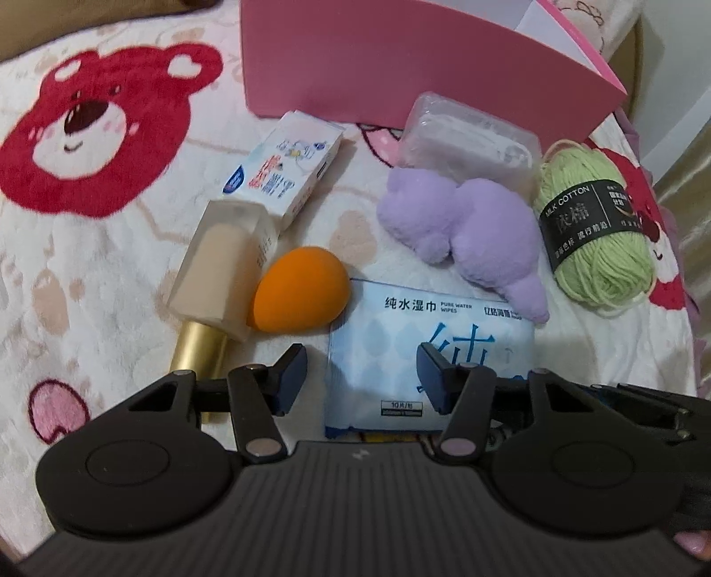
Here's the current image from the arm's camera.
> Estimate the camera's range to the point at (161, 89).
209 mm
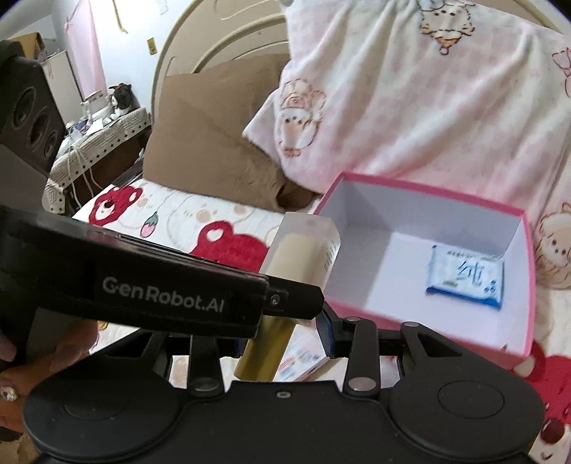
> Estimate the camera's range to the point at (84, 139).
1035 mm
